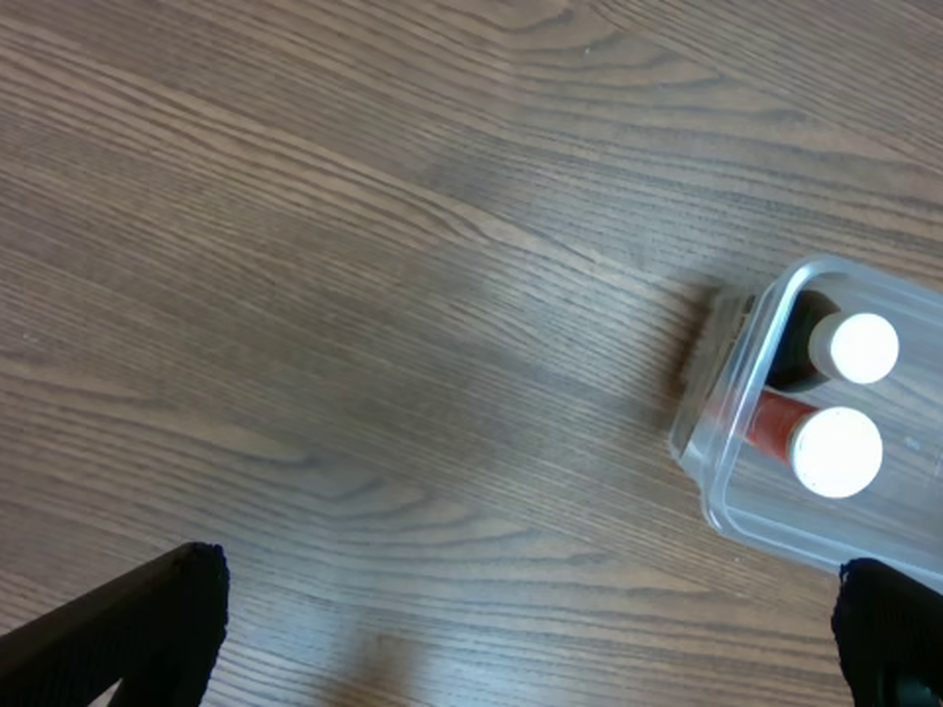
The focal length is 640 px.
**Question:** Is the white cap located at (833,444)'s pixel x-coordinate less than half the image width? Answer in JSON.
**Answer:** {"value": "no"}

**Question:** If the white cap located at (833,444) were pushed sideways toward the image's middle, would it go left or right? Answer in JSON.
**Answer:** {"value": "left"}

